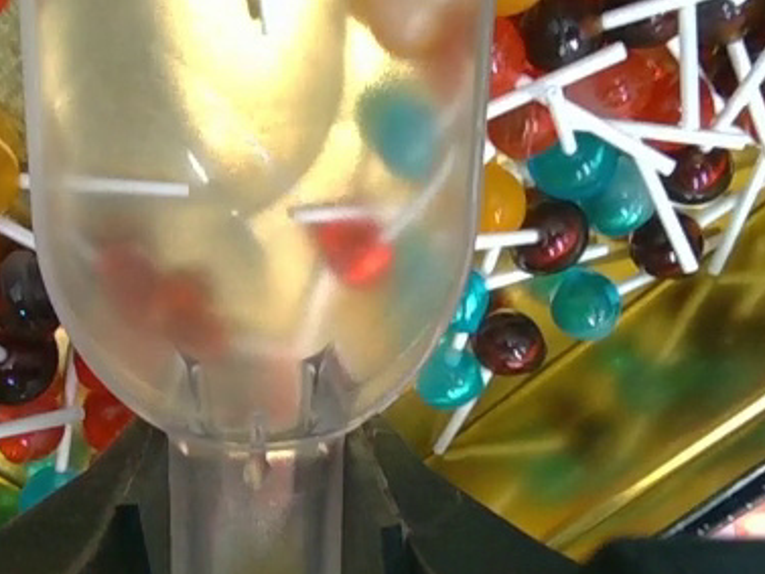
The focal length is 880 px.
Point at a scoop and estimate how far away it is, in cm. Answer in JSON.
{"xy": [254, 145], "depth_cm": 10.7}
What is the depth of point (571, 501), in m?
0.175
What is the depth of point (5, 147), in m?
0.135
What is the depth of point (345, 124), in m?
0.109
